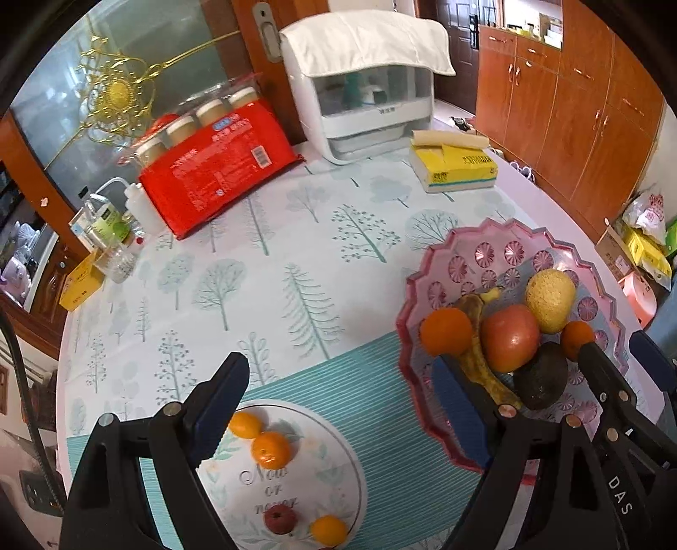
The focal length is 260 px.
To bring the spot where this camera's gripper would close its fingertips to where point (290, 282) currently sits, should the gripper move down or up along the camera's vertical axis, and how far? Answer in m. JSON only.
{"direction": "up", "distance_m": 0.041}

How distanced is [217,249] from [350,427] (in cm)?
34.0

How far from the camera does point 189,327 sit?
0.329 meters

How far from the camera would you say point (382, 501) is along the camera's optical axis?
7.34 inches

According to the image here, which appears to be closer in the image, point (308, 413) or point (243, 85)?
point (308, 413)

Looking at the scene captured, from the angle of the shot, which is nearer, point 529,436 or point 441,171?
point 529,436

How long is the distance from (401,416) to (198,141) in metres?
0.505

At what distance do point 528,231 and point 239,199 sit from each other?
48.7cm

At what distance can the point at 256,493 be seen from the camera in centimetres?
20.4

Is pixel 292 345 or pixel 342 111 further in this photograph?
pixel 342 111

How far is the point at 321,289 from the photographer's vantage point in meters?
0.326

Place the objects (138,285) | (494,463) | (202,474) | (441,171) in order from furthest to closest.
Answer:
1. (138,285)
2. (441,171)
3. (202,474)
4. (494,463)

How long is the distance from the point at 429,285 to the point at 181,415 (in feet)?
0.751

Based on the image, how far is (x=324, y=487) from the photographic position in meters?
0.203

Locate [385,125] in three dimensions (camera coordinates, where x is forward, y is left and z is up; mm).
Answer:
(398, -88, 292)

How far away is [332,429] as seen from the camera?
0.775 ft

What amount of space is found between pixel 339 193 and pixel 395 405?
1.107ft

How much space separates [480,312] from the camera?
229mm

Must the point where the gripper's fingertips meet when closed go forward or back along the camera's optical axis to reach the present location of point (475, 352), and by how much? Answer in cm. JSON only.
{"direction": "forward", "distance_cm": 7.4}

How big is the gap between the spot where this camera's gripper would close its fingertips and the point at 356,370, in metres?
0.147

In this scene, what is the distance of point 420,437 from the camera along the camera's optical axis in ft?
0.711

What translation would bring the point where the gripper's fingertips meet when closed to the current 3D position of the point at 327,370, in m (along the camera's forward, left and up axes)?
(0.141, 0.010, -0.055)

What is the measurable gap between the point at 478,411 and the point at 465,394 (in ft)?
0.033

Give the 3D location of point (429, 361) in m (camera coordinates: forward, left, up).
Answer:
(0.212, -0.081, -0.066)

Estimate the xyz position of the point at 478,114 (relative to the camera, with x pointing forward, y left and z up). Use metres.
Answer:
(1.553, -1.162, 1.414)

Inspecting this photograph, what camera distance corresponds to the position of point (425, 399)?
0.176 metres

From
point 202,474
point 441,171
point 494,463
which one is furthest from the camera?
point 441,171
